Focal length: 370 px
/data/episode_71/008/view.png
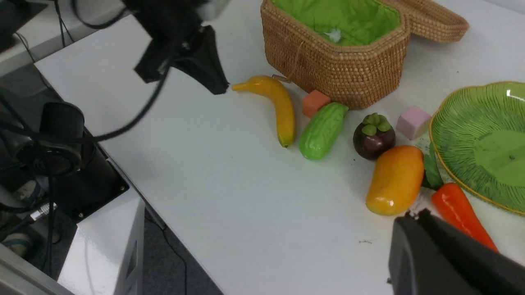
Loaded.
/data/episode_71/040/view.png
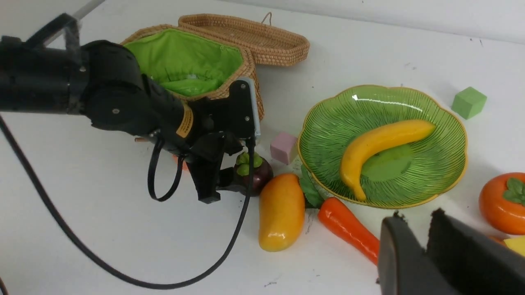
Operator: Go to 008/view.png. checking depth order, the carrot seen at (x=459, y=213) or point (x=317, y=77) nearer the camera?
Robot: Checking the carrot seen at (x=459, y=213) against point (x=317, y=77), the one with less depth is the carrot seen at (x=459, y=213).
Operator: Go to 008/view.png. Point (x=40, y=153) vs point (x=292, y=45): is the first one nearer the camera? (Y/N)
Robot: Y
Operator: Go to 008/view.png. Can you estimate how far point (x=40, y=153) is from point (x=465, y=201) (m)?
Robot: A straight line from point (x=465, y=201) to point (x=40, y=153) would be 0.553 m long.
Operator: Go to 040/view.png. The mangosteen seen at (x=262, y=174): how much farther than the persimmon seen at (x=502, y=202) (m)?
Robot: The mangosteen seen at (x=262, y=174) sits deeper in the scene than the persimmon seen at (x=502, y=202), by 0.093 m.
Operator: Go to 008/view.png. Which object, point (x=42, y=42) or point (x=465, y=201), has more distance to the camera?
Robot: Comparing how far point (x=42, y=42) and point (x=465, y=201) are from the camera, the farther is point (x=42, y=42).
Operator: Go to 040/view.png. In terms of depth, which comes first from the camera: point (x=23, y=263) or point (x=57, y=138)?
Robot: Between point (x=23, y=263) and point (x=57, y=138), the one more in the foreground is point (x=23, y=263).
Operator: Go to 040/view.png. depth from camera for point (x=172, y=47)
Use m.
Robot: The distance between the camera and point (x=172, y=47) comes out to 0.711 m.
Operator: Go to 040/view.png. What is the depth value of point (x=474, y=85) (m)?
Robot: Point (x=474, y=85) is at a depth of 0.670 m.
